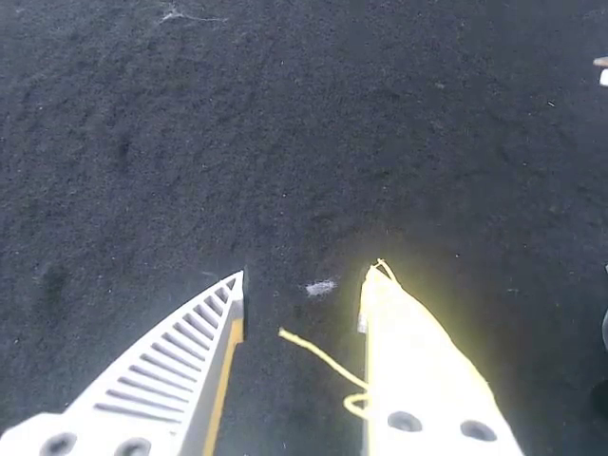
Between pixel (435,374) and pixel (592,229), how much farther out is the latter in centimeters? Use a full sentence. The camera's distance to pixel (592,229) is greater than its distance to pixel (435,374) by 12.8 centimeters.
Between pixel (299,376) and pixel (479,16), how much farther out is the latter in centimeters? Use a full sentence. The camera's distance to pixel (479,16) is greater than its distance to pixel (299,376) by 10.8 centimeters.
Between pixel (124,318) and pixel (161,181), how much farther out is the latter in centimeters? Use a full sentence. The camera's distance to pixel (161,181) is greater than its distance to pixel (124,318) by 3.0 centimeters.
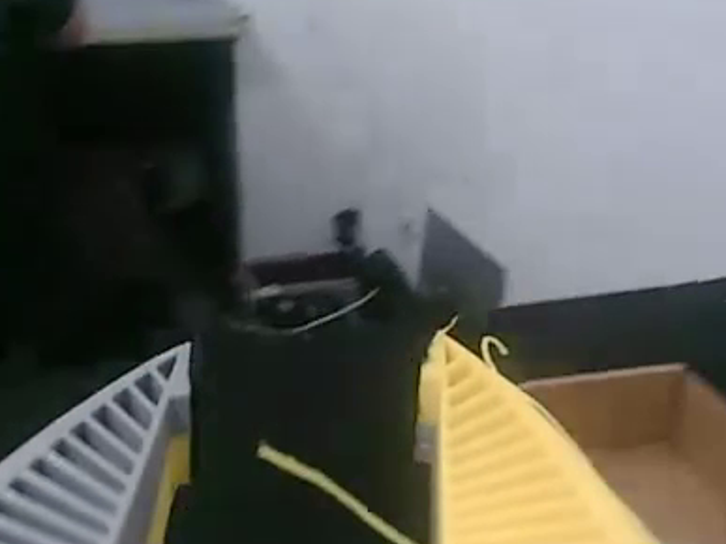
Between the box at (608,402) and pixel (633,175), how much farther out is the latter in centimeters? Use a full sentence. The camera's distance to pixel (633,175) is greater than its distance to the box at (608,402) by 55.0 centimeters.
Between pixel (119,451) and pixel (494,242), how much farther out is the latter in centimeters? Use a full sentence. The camera's distance to pixel (494,242) is greater than its distance to pixel (119,451) by 124.2 centimeters.
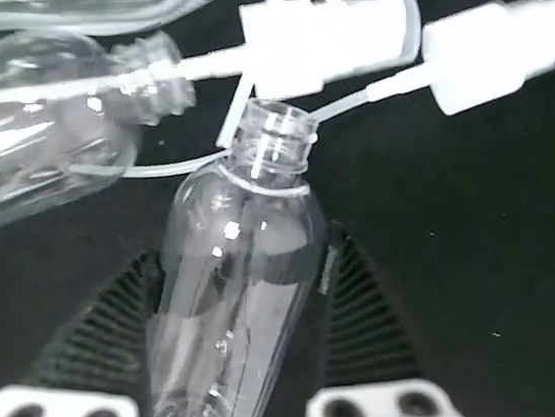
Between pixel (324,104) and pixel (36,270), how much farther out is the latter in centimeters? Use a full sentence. The camera's distance to pixel (36,270) is greater than its distance to pixel (324,104) by 2.2 centimeters.
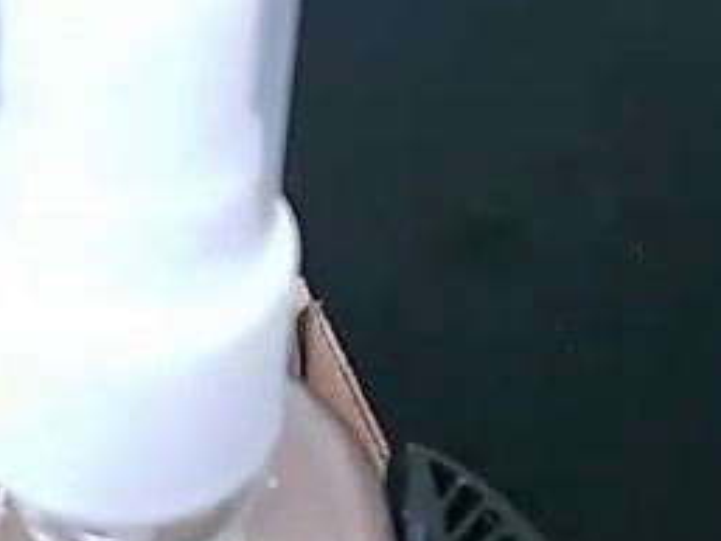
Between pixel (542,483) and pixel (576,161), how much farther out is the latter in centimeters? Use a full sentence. The camera's distance to pixel (576,161) is greater than its distance to pixel (542,483) by 5.2 centimeters.
